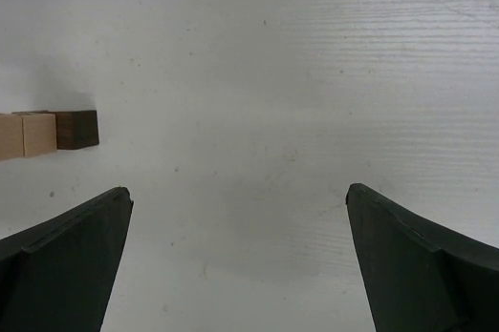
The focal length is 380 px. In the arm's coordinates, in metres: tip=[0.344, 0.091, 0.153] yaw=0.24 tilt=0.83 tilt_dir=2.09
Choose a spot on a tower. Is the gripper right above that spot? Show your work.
Tower: at (39, 134)
Going straight down, the gripper lands at: (295, 156)
Offset right in the image ≈ -0.179 m
Offset up in the image ≈ 0.017 m
Image right, in the arm's axes = (cos(yaw), sin(yaw)) = (cos(0.24), sin(0.24)) = (0.971, 0.238)
Image up, in the arm's axes = (-sin(yaw), cos(yaw)) = (-0.238, 0.971)
Move = offset right · image right + offset up · image up = -0.179 · (0.971, 0.238) + 0.017 · (-0.238, 0.971) = (-0.178, -0.026) m
Target = tip + move = (0.344, 0.091) + (-0.178, -0.026) = (0.166, 0.065) m
Length of the move = √((-0.178)² + (-0.026)²) = 0.180 m
Lined up (within 0.02 m)? 0.180 ≥ 0.02, so no
